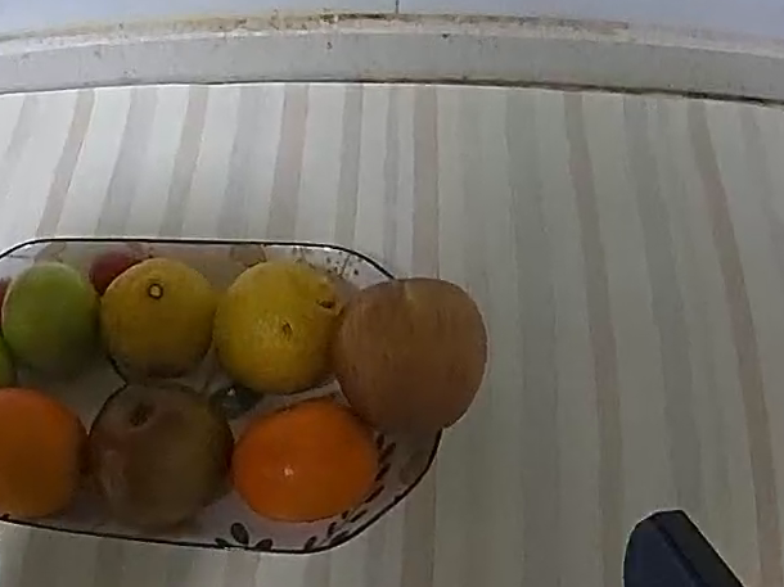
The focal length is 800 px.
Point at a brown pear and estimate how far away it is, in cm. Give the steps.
Location: (413, 353)
Opposite edges: (332, 366), (488, 350)
Apparent span = sqrt((488 - 332)**2 + (366 - 350)**2) = 157 px
Physical span ~ 6.5 cm
Depth = focal length * physical span / apparent span = 800 * 6.5 / 157 = 33.1 cm
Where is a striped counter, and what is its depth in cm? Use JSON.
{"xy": [635, 321], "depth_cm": 40.2}
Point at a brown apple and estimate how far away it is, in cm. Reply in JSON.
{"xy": [160, 456], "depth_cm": 32.5}
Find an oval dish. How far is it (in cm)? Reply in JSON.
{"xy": [339, 529], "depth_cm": 34.1}
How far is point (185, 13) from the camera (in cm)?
47.3
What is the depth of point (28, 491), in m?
0.33
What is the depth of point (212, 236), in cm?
45.1
